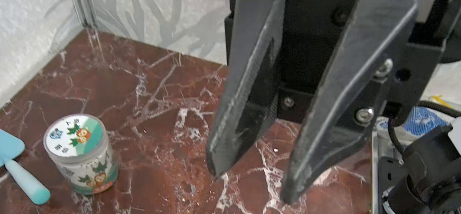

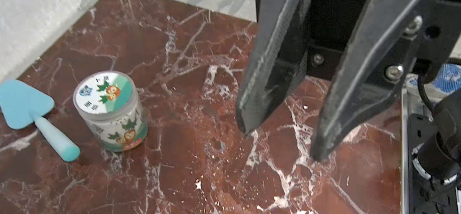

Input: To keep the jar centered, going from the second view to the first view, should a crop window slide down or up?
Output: down
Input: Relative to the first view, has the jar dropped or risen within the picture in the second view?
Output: risen
